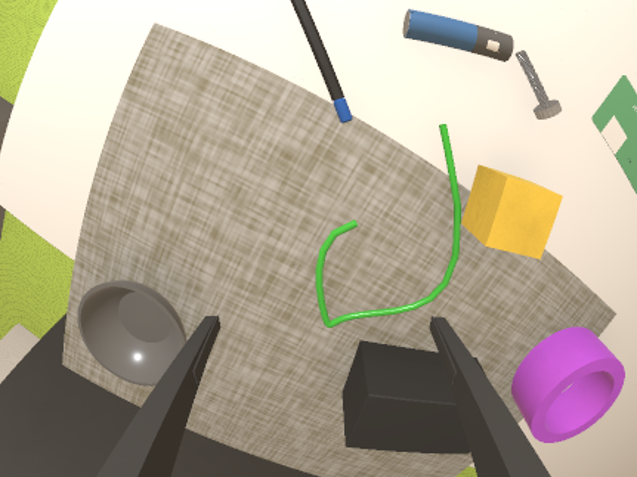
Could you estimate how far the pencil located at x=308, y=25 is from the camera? About 186 millimeters.
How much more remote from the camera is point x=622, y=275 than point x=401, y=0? About 59 millimeters.
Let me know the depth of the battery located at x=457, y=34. About 176 millimeters.
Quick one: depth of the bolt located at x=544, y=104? About 192 millimeters.
